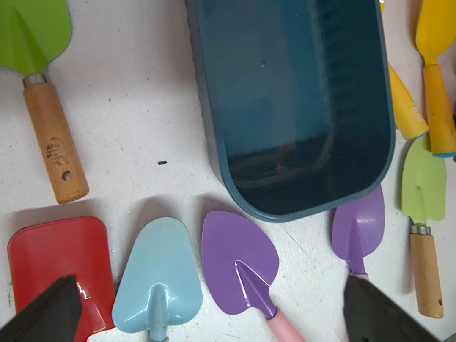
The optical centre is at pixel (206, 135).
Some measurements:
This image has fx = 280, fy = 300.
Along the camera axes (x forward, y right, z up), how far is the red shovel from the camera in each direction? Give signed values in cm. (20.7, -10.7, -7.9)
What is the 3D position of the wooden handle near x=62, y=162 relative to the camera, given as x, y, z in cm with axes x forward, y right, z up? (19.2, -9.9, -1.8)
